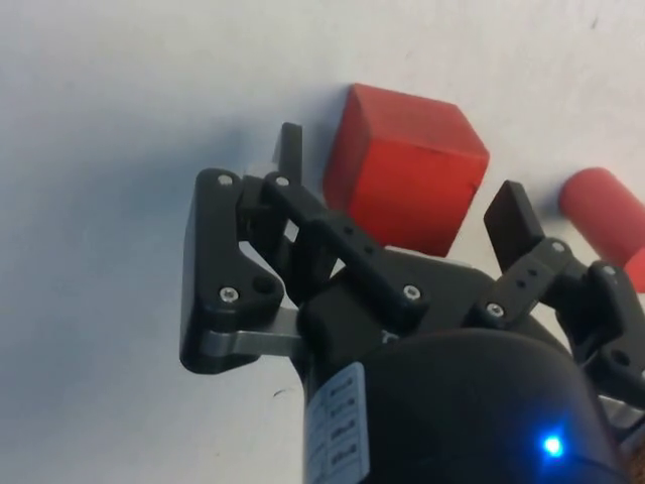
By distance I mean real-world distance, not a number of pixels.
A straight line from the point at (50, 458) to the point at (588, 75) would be 36.5 centimeters long.
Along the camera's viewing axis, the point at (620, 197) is 27.9 centimeters out.
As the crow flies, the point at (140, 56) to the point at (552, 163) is 19.2 centimeters.
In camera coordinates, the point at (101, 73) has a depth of 24.5 centimeters.
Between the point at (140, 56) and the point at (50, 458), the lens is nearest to the point at (140, 56).
